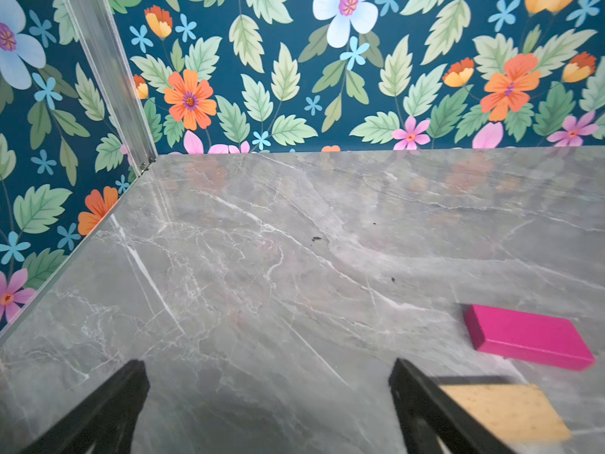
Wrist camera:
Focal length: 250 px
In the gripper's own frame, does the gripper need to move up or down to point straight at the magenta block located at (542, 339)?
down
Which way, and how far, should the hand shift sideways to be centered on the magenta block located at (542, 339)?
right 7.0 in
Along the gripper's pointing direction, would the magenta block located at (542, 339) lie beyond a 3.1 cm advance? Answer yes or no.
yes
